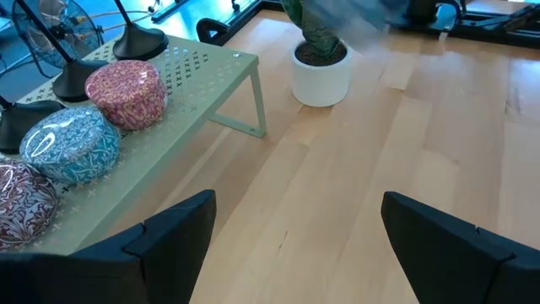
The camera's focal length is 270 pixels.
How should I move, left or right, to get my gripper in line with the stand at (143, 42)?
Left
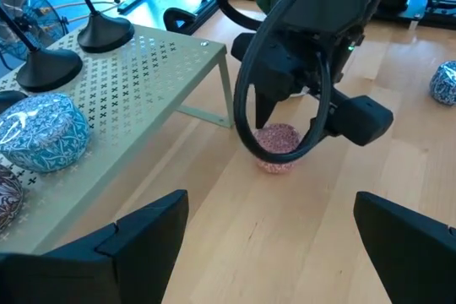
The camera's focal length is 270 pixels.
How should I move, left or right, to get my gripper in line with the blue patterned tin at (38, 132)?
Left
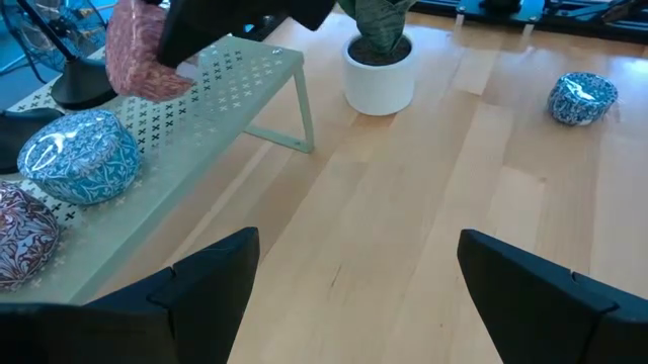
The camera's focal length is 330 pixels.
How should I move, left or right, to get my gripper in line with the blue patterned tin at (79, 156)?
Left
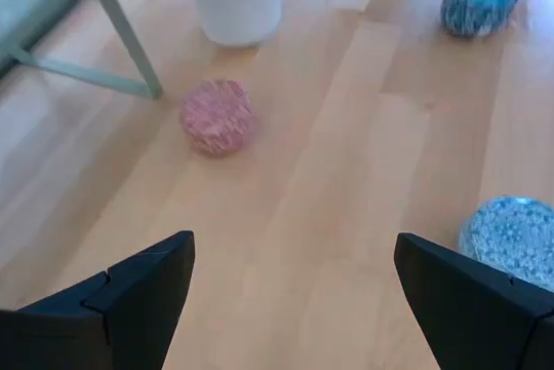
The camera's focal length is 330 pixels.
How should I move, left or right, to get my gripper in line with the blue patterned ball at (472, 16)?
Right
